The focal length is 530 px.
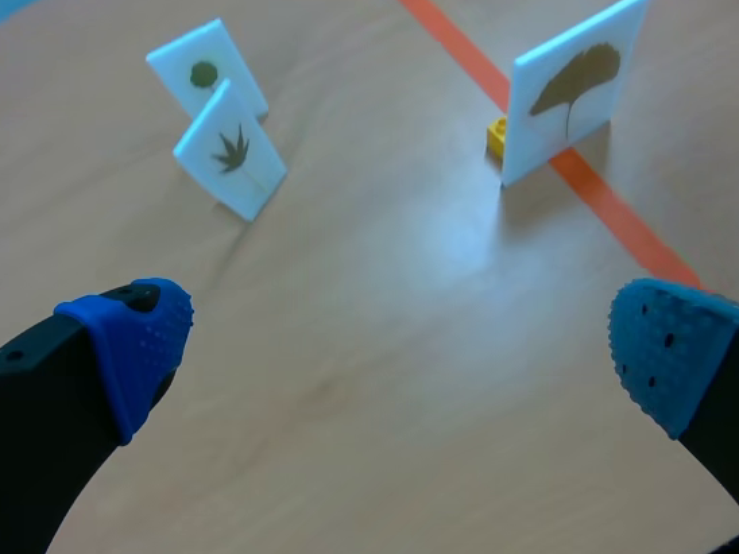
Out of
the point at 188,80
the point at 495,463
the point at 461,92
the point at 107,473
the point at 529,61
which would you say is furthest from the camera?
the point at 461,92

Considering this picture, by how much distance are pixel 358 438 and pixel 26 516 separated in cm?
25.4

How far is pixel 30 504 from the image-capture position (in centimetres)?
7.1

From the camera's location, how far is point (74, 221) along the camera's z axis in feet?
1.374

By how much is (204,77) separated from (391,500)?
12.15 inches

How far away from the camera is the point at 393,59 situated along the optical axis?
0.421 m

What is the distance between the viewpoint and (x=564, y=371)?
30.6 cm

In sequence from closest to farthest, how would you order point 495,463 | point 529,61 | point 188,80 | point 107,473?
point 529,61 < point 495,463 < point 107,473 < point 188,80

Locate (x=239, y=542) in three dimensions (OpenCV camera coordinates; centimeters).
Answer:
(-7.5, 15.4, 30.3)

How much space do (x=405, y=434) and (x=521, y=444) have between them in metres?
0.065

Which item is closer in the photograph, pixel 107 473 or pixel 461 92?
pixel 107 473

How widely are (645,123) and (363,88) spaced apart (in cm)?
20.4

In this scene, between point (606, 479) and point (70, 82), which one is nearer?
point (606, 479)

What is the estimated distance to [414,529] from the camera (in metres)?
0.289

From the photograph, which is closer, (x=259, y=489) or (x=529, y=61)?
(x=529, y=61)

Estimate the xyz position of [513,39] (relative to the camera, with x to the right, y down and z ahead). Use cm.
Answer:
(11.0, -18.2, 40.7)

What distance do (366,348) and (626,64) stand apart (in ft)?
0.767

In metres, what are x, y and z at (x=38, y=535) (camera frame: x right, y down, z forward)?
(-0.046, 0.036, 0.072)

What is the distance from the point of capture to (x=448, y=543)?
0.283 metres

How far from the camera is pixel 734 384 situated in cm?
7.7

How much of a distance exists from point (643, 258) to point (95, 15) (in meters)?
0.541

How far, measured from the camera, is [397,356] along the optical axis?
1.074ft

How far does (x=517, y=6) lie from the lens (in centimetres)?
42.0
